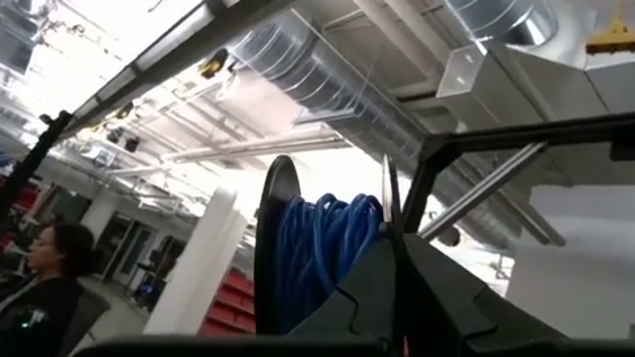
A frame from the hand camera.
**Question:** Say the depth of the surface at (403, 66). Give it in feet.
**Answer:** 9.3 ft

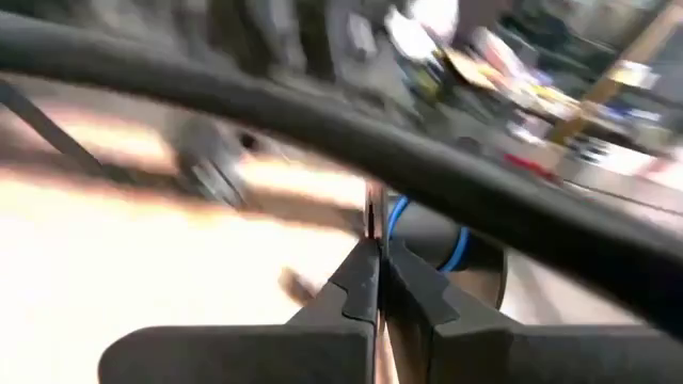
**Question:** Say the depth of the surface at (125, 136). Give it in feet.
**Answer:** 2.4 ft

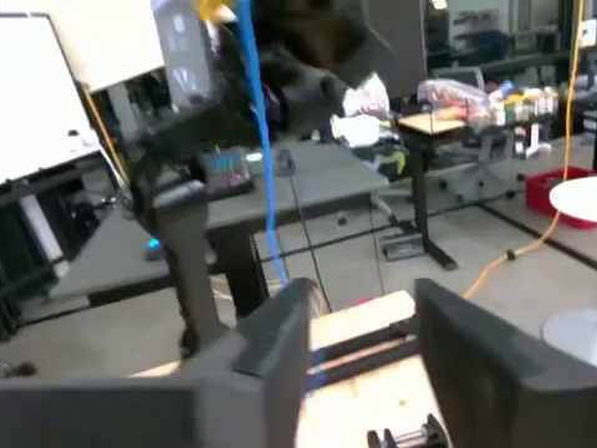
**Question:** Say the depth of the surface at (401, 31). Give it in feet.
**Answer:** 9.9 ft

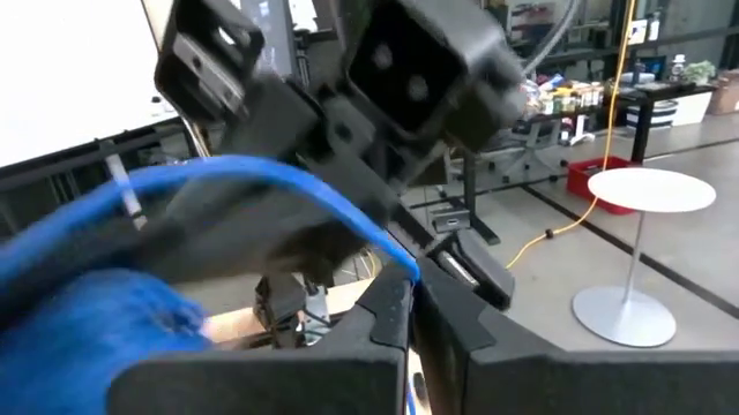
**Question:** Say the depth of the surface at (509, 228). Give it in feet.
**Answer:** 8.2 ft

